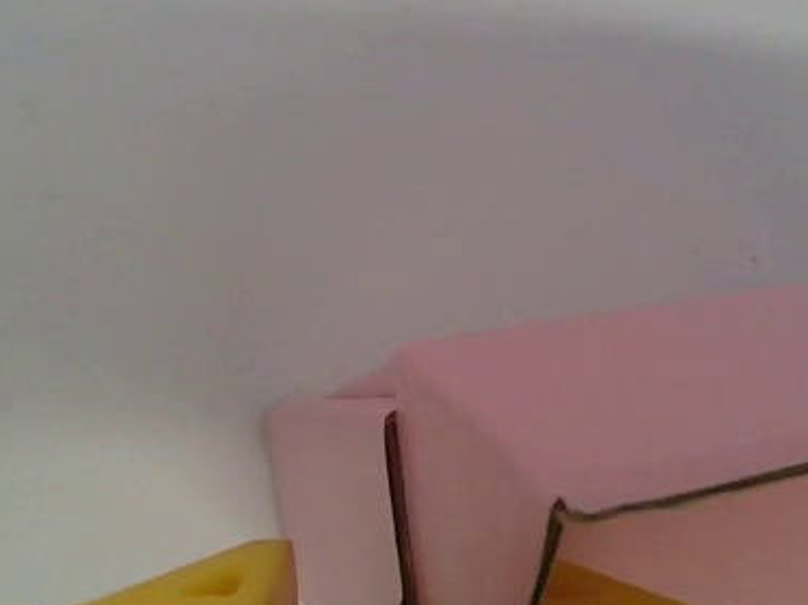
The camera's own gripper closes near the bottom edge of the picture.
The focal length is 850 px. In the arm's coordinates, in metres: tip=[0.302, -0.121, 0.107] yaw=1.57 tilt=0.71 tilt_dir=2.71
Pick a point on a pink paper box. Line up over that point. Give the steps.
Pink paper box: at (739, 446)
Going straight down, the gripper lands at: (402, 586)
Error right in the picture ≈ 0.020 m
Error up in the picture ≈ 0.016 m
Picture right, in the arm's axes = (cos(yaw), sin(yaw)) = (cos(1.57), sin(1.57)) = (0.001, 1.000)
Picture up, in the arm's axes = (-sin(yaw), cos(yaw)) = (-1.000, 0.001)
Move = error right × picture right + error up × picture up = 0.020 × (0.001, 1.000) + 0.016 × (-1.000, 0.001) = (-0.016, 0.020) m
New position = tip + move = (0.302, -0.121) + (-0.016, 0.020) = (0.286, -0.101) m
Distance to move = √((-0.016)² + 0.020²) = 0.026 m
Already lined up (within 0.02 m)? 0.026 ≥ 0.02, so no
